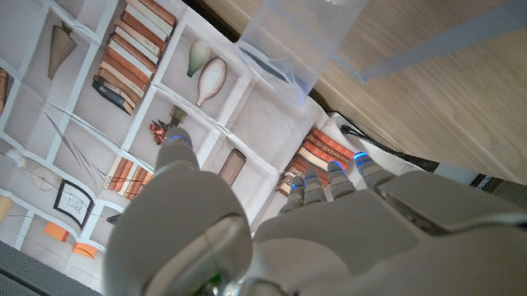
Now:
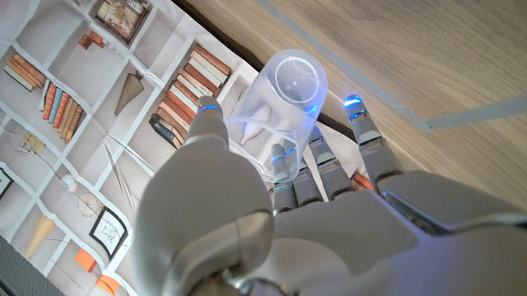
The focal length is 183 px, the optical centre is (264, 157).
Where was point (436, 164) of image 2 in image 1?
[377, 116]
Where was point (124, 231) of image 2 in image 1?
[91, 201]
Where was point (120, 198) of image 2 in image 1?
[79, 170]
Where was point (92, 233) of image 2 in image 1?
[57, 206]
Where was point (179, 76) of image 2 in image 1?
[118, 29]
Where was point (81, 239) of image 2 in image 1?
[46, 213]
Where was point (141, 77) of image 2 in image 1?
[70, 31]
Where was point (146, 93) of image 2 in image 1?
[80, 50]
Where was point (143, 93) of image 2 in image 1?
[77, 50]
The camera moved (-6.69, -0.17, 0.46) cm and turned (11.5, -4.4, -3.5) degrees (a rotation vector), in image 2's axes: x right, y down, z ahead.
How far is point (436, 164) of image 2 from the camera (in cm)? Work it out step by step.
In image 1: (377, 116)
Lens distortion: small
Without the rotation = (377, 116) rotated by (-11.5, 4.4, 3.5) degrees = (396, 160)
Disparity in x = 396 − 436 = -40 px
Pixels from centre = 396 − 264 = 132 px
Depth = (focal length × move right − pixels from centre × move ahead) / disparity = (183 × (-6.69) − 132 × 0.46) / (-40) = (-1224.27 − 60.72) / (-40) = -1284.99 / (-40) = 32.1 cm
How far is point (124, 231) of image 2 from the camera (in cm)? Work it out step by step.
In image 1: (91, 201)
Lens distortion: small, but non-square pixels can throw off triangulation
Estimated depth ≈ 52.7 cm
